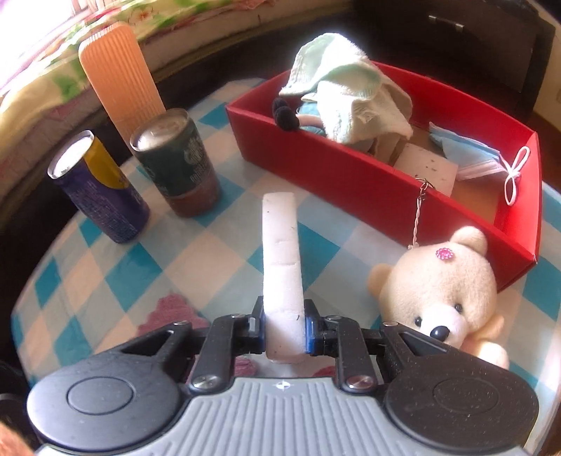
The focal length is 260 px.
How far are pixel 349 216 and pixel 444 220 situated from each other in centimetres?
8.8

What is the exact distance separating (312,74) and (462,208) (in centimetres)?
18.6

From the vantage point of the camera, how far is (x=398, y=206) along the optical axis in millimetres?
167

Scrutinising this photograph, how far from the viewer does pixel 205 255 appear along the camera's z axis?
220 mm

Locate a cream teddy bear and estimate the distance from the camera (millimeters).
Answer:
(441,290), 124 millimeters

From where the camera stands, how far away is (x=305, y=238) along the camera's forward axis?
0.705 feet

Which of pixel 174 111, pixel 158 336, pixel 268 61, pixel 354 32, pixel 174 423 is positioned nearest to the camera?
pixel 174 423

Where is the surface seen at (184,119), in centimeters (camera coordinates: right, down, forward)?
(-7.6, -9.7, 17.6)

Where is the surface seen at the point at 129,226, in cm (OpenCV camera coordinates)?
(-14.8, -1.8, 22.3)

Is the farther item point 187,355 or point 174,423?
point 187,355

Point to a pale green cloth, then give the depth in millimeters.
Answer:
(343, 95), 170 millimeters

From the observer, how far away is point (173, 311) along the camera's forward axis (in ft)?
0.633

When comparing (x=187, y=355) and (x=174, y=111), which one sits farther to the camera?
(x=174, y=111)

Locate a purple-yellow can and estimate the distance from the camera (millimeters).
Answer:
(97,188), 173 millimeters

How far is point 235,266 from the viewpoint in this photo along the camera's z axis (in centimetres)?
21.1

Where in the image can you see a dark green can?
[175, 165]

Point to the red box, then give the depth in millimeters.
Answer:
(350, 182), 186 millimeters

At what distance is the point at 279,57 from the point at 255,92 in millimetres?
349

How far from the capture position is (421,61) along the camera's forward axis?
0.501 metres

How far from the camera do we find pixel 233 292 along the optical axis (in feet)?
0.655

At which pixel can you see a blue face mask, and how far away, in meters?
(469, 154), 0.201 meters

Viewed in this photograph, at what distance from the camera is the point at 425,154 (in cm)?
21.4

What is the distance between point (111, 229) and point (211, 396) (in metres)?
0.222
